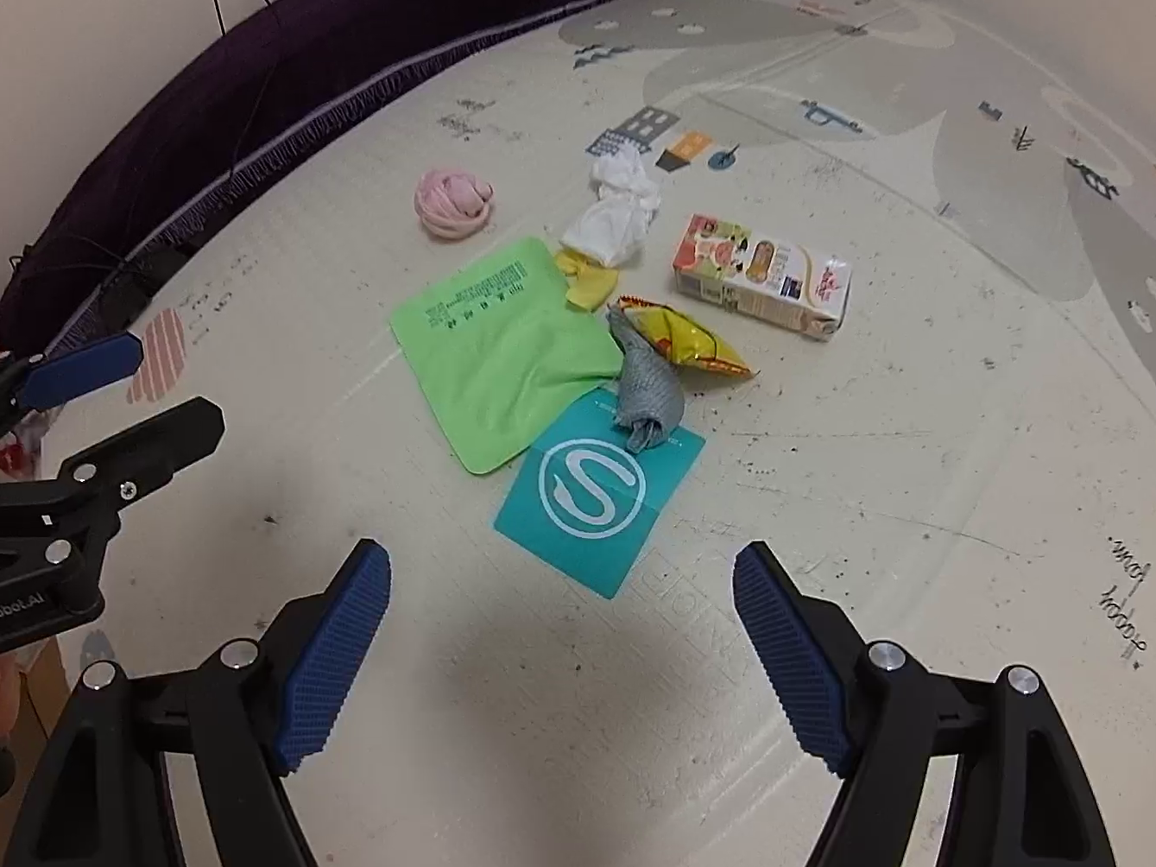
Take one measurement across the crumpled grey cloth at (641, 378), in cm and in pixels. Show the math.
Actual size ≈ 3.7 cm
Edge pixels: (618, 380), (677, 376)
Apparent size = sqrt((677 - 618)^2 + (380 - 376)^2) = 59 px
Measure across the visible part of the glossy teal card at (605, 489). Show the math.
Actual size ≈ 8.6 cm
Edge pixels: (533, 446), (657, 520)
Apparent size = sqrt((657 - 533)^2 + (520 - 446)^2) = 144 px
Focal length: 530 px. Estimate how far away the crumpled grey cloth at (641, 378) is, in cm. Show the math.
Depth = focal length * actual size / apparent size = 530 * 3.7 / 59 = 33.2 cm
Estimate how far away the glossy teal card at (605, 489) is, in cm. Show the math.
Depth = focal length * actual size / apparent size = 530 * 8.6 / 144 = 31.7 cm
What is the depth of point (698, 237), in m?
0.352
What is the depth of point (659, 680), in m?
0.270
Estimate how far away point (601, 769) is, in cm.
25.1
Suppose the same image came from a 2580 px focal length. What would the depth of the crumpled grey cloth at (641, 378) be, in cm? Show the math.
Depth = focal length * actual size / apparent size = 2580 * 3.7 / 59 = 161.8 cm
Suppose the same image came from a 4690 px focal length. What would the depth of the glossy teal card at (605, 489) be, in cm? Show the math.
Depth = focal length * actual size / apparent size = 4690 * 8.6 / 144 = 280.1 cm
